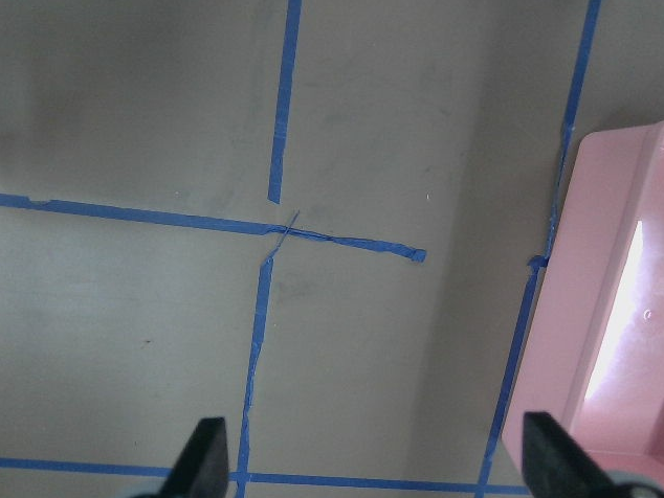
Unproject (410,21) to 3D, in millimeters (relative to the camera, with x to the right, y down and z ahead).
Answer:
(60, -176, 376)

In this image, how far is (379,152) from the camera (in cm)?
39.7

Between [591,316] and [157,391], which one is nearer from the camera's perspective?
[591,316]

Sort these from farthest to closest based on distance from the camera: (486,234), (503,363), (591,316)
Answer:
1. (503,363)
2. (486,234)
3. (591,316)

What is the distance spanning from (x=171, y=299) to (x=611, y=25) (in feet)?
1.393

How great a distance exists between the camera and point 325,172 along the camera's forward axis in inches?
15.62

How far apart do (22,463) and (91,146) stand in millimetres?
292

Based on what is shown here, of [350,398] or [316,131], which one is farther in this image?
[350,398]

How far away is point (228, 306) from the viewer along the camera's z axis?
415 mm

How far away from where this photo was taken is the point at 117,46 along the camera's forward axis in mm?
362

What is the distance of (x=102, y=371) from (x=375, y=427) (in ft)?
0.818

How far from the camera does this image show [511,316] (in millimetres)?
442

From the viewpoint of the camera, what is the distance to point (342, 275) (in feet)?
1.373

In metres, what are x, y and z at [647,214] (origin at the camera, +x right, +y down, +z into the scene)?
(0.280, -0.030, 0.429)

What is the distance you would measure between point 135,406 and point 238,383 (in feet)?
0.302

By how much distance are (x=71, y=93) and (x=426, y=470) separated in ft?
1.485

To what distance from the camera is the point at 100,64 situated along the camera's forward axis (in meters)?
0.363

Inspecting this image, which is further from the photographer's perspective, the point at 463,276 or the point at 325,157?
the point at 463,276

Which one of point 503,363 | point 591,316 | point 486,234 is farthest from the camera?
point 503,363

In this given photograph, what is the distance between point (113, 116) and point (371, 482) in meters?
0.399

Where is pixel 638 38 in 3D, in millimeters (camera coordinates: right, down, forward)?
(250, -173, 394)

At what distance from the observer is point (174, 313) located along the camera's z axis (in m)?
0.413

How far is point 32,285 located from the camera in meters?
0.397
